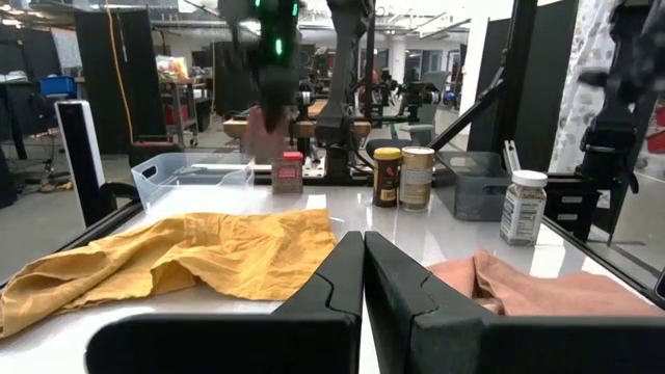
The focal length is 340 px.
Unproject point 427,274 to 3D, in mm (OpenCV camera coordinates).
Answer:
(20, 19, 74)

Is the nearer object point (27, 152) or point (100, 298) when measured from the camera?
point (100, 298)

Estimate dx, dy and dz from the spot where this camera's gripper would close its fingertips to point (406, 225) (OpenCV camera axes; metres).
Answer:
(0.112, 0.042, 0.461)

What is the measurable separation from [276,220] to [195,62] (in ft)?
14.411

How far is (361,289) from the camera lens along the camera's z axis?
0.068m

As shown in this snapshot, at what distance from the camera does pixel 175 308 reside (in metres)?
0.363

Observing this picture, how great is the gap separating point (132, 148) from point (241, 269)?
11.818ft

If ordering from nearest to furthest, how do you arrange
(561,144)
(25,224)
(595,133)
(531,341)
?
1. (531,341)
2. (595,133)
3. (25,224)
4. (561,144)

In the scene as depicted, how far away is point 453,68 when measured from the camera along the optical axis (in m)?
4.071

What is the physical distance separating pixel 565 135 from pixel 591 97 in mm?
352

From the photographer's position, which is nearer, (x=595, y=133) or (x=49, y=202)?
(x=595, y=133)

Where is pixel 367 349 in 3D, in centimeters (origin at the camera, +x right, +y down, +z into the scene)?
(3.0, 14.9, 31.3)

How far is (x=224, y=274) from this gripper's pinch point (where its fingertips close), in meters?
0.339

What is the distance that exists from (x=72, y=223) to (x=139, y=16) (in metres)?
2.095

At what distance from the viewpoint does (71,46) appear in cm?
388.0

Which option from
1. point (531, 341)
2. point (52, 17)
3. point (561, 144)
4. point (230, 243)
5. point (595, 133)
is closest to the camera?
point (531, 341)

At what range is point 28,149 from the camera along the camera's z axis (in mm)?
3739

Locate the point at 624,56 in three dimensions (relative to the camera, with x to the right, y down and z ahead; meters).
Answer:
(0.591, -0.272, 0.678)

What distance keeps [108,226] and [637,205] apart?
338.9 cm

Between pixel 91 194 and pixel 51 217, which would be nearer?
pixel 91 194

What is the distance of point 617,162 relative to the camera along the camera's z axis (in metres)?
0.754

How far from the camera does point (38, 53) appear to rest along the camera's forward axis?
359.4 cm

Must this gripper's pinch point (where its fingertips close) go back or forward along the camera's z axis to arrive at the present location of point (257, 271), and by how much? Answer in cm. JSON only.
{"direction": "forward", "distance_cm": 31.0}

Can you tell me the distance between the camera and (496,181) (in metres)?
0.553

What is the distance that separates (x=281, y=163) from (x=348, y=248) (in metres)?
0.613

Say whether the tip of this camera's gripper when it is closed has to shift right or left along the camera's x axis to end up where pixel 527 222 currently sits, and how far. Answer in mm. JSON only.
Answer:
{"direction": "right", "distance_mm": 272}

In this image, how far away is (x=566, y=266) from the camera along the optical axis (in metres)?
0.453
